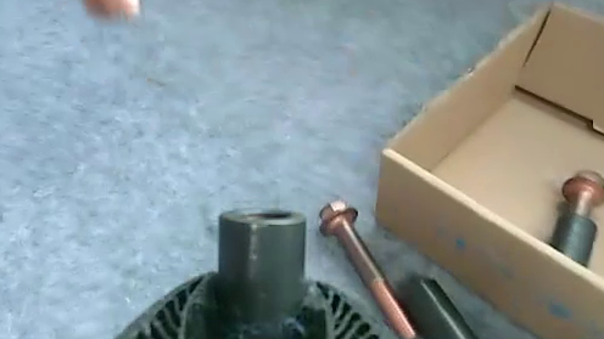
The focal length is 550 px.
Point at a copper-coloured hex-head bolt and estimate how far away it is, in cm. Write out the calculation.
Position in the image: (586, 190)
Edges: (568, 205), (602, 177)
Size in the image = sqrt((602 - 568)^2 + (205 - 177)^2) = 44 px
Physical size ≈ 2.1 cm
Distance = focal length * physical size / size in the image = 550 * 2.1 / 44 = 26.2 cm
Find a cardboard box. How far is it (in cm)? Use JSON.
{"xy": [569, 97], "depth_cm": 31.5}
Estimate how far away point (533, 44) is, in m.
0.317
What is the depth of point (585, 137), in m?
0.308
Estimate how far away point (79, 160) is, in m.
0.317
